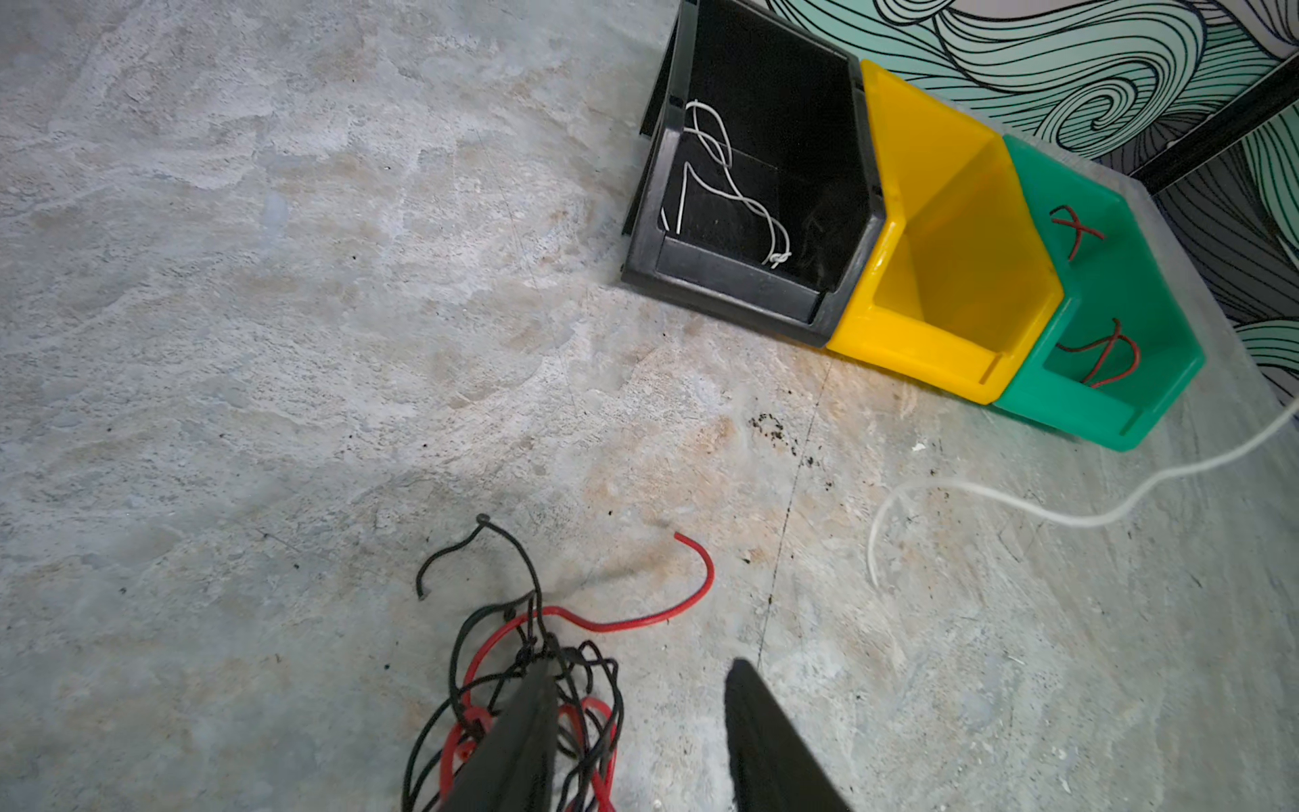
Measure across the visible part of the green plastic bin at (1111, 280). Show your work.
Physical span ≈ 18.3 cm
Opposite edges: (1096, 442), (1106, 188)
Apparent span = √((1106 - 1096)² + (442 - 188)²) = 254 px
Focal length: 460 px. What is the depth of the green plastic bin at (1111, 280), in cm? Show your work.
Depth = focal length · physical span / apparent span = 460 · 18.3 / 254 = 33.1 cm
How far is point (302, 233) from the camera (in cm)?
21.2
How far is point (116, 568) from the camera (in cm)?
14.8
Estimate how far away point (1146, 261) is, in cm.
31.6
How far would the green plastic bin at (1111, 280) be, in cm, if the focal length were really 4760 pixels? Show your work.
Depth = focal length · physical span / apparent span = 4760 · 18.3 / 254 = 342.9 cm
